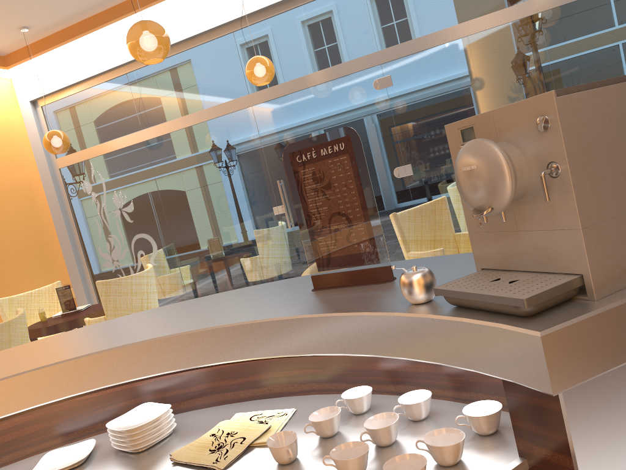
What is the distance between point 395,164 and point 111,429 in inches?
199

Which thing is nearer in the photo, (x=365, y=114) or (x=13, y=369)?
(x=13, y=369)

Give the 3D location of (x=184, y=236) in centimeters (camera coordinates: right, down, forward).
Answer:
(-172, 2, 723)

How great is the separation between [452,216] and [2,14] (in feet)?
17.7

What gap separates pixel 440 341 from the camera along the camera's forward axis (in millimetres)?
1009

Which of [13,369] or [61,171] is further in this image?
[61,171]

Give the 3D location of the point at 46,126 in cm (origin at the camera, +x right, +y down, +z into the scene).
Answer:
(-379, -154, 770)

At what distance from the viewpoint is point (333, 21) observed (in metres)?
6.06

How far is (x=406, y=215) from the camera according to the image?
4.76 metres

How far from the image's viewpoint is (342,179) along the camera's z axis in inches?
56.2

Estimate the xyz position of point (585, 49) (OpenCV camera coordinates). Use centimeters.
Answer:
(265, -180, 527)

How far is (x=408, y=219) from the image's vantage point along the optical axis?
476 cm

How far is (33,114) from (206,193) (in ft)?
9.50

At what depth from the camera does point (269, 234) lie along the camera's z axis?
6783mm

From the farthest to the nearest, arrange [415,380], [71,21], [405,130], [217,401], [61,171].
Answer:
1. [61,171]
2. [71,21]
3. [405,130]
4. [217,401]
5. [415,380]

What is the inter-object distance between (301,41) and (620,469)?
5.95m

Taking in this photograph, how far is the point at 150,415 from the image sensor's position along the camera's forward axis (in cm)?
149

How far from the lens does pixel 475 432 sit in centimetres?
111

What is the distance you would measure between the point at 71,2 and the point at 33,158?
2633 millimetres

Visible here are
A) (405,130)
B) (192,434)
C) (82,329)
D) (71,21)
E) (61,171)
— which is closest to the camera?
(192,434)

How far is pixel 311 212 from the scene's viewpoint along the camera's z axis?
1.50 m

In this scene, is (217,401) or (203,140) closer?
(217,401)

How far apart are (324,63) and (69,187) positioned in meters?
4.13
